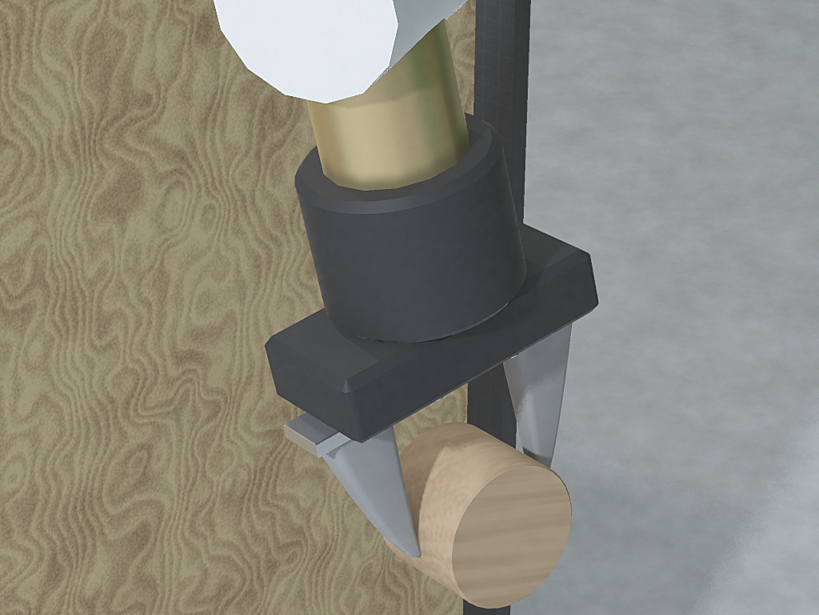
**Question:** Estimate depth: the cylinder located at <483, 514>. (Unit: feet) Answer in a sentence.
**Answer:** From the lens, the cylinder located at <483, 514> is about 2.9 feet away.

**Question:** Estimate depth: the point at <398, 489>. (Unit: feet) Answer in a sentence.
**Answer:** From the lens, the point at <398, 489> is about 2.9 feet away.

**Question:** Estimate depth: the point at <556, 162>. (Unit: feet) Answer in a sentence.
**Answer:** From the lens, the point at <556, 162> is about 9.6 feet away.

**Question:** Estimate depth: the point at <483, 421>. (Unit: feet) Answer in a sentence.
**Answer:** From the lens, the point at <483, 421> is about 6.0 feet away.

